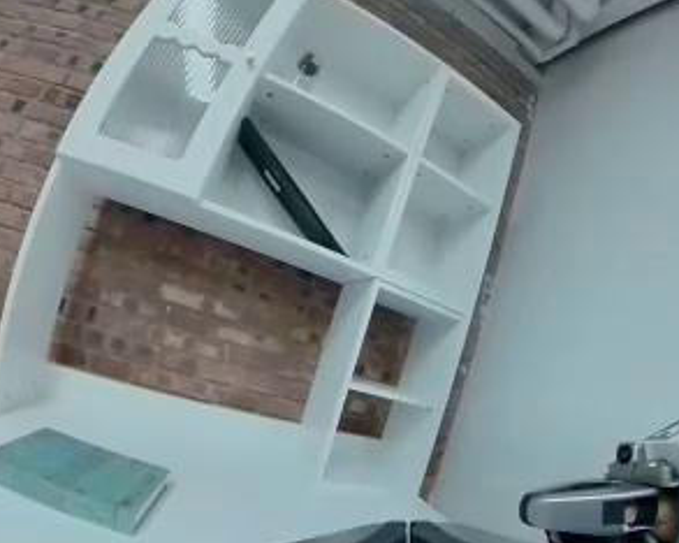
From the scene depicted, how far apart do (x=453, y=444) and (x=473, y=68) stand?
153.5 centimetres

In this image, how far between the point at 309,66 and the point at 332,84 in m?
0.17

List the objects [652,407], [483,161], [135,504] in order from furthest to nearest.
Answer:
[483,161], [652,407], [135,504]

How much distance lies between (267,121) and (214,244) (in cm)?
34.5

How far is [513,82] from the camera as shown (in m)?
1.45

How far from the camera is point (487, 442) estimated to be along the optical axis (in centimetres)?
100.6

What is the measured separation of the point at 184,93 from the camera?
2.283 feet

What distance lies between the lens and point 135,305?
2.895 feet

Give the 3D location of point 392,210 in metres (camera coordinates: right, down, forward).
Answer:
(0.121, -0.145, 0.826)

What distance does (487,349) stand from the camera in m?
1.19

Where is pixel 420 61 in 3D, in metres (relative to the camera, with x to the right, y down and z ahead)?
(0.201, -0.587, 0.923)

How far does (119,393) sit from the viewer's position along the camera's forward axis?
77.8 centimetres

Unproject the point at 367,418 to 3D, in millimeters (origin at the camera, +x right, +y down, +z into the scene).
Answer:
(80, 467, 1051)

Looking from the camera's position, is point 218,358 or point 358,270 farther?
point 218,358

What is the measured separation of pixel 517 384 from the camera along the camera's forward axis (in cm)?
100.2

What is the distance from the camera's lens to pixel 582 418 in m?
0.76

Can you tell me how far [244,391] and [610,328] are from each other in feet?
3.47

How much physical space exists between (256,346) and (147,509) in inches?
22.39

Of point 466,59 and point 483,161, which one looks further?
point 466,59

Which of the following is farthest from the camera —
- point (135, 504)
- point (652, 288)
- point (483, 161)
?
point (483, 161)

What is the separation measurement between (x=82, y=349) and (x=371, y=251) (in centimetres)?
77.6

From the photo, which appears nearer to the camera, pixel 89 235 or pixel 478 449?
pixel 89 235

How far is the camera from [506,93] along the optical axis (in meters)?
1.43
